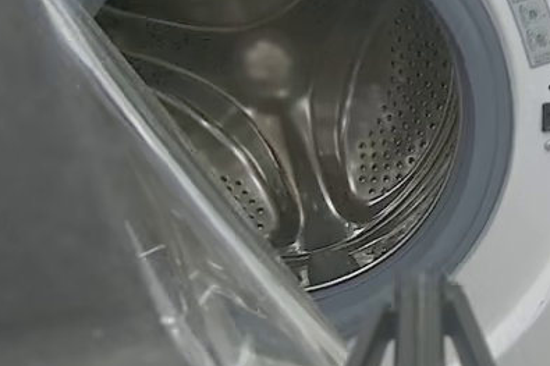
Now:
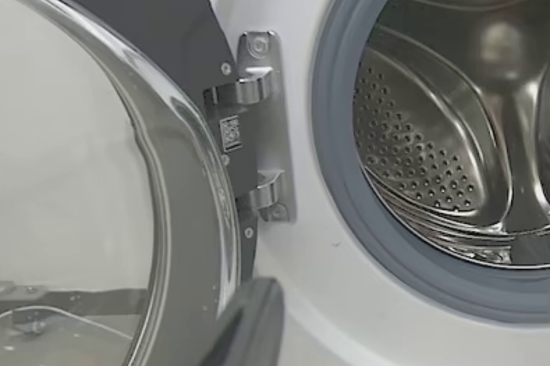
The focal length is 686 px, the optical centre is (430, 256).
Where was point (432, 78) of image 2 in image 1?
[199, 104]
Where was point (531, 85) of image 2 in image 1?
[302, 102]
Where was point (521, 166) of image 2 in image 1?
[308, 183]
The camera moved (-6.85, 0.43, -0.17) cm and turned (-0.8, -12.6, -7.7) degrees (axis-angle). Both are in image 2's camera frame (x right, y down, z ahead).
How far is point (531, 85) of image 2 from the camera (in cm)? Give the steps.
Match in image 1: (302, 102)
Lens distortion: small
Without the rotation = (302, 102) rotated by (0.8, 12.6, 7.7) degrees = (476, 88)
Parallax in x = 476 − 531 = -55 px
Pixels from centre = 476 − 430 = 46 px
Depth = (focal length × move right − pixels from centre × move ahead) ÷ parallax = (686 × (-6.85) − 46 × (-0.17)) ÷ (-55) = (-4699.1 − (-7.82)) ÷ (-55) = -4691.28 ÷ (-55) = 85.3 cm
